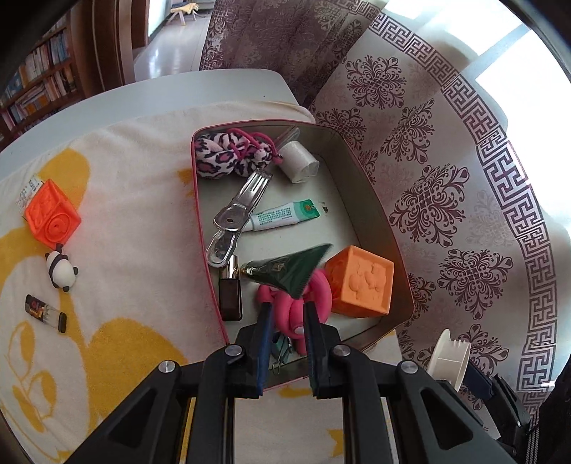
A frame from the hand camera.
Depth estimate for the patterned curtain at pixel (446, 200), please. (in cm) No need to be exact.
The patterned curtain at pixel (446, 200) is at a depth of 21 cm.
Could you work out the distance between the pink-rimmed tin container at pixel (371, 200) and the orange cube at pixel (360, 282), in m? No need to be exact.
distance from the pink-rimmed tin container at pixel (371, 200) to the orange cube at pixel (360, 282) is roughly 0.10 m
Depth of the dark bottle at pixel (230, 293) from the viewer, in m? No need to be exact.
The dark bottle at pixel (230, 293) is at a depth of 0.18 m.
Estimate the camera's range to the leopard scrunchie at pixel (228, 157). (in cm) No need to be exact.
The leopard scrunchie at pixel (228, 157) has a depth from the camera of 20 cm.
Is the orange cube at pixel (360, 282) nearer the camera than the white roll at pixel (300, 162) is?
yes
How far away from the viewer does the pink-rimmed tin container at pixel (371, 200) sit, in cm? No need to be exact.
The range from the camera to the pink-rimmed tin container at pixel (371, 200) is 23 cm.
